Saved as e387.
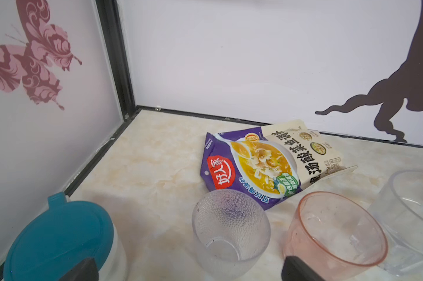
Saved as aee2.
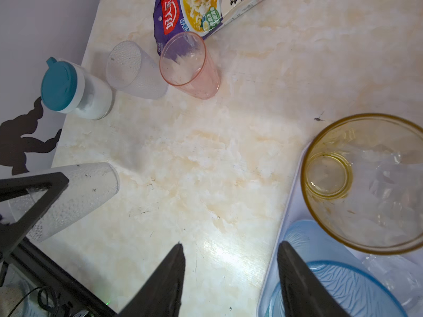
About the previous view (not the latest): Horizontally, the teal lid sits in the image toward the left.
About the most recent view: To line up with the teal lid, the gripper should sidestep left.
